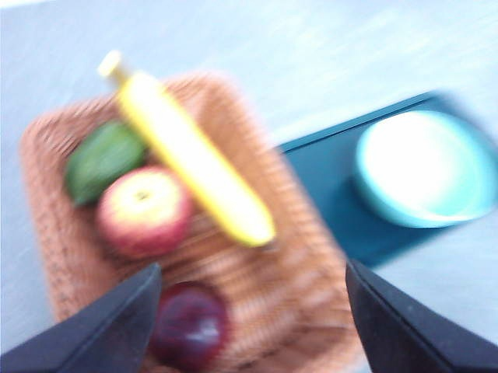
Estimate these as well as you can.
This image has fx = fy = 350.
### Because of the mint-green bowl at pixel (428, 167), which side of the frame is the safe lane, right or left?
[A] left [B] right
[A] left

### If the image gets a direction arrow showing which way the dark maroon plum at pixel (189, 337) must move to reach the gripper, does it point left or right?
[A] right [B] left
[A] right

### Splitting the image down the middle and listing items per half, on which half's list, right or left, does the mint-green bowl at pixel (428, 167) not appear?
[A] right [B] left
[B] left

